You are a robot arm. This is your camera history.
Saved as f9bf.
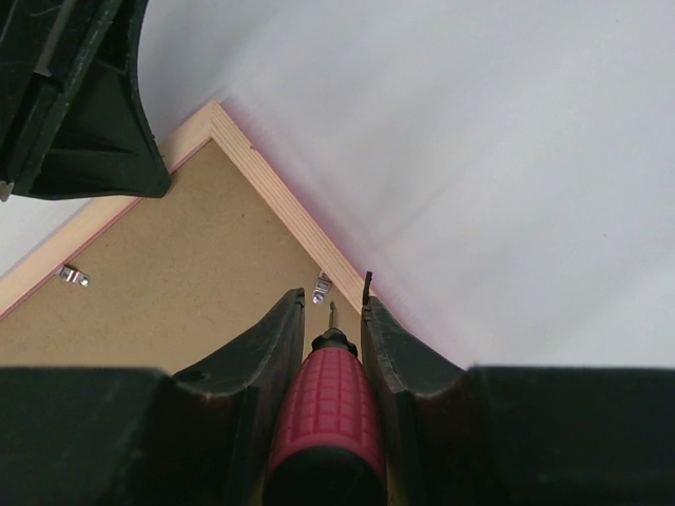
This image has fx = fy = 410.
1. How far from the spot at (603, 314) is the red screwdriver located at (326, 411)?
242 mm
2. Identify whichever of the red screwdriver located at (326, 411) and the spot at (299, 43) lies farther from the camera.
the spot at (299, 43)
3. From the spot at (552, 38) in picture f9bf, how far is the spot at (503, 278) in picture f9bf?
143 mm
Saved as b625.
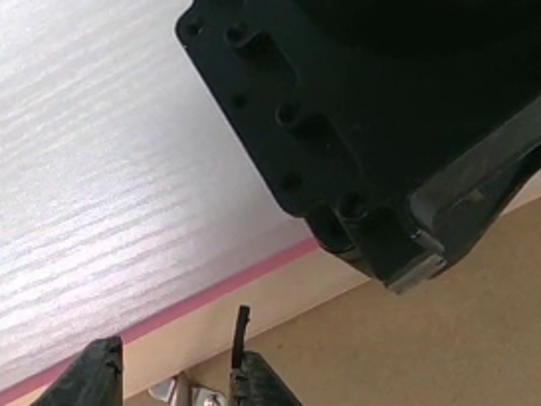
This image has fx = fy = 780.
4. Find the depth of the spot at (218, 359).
218 mm
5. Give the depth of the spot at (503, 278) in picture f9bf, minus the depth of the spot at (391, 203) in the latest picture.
142 mm
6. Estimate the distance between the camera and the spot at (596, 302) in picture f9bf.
257 mm
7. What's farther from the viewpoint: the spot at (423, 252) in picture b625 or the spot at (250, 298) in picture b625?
the spot at (250, 298) in picture b625
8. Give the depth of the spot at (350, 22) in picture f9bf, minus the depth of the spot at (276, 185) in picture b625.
102 mm
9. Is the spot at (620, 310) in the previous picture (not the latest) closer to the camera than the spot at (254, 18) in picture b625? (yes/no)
no
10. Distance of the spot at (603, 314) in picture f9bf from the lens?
258 mm
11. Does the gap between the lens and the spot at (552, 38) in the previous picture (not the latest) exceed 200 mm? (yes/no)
yes
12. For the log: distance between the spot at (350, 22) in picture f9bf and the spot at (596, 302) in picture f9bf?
225 mm
